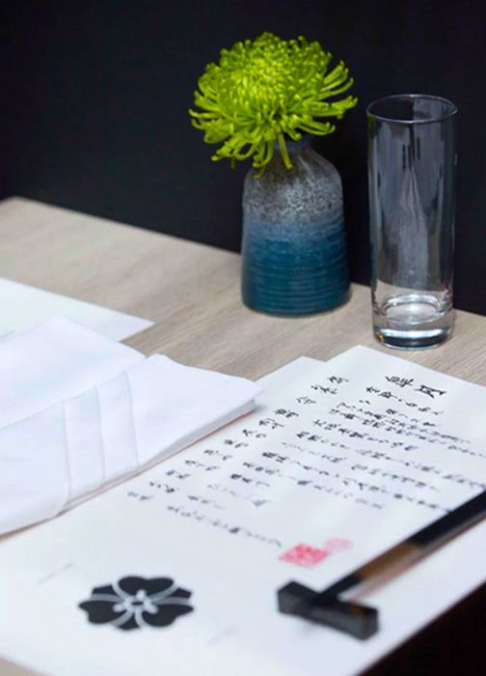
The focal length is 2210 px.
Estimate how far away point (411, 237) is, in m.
1.436
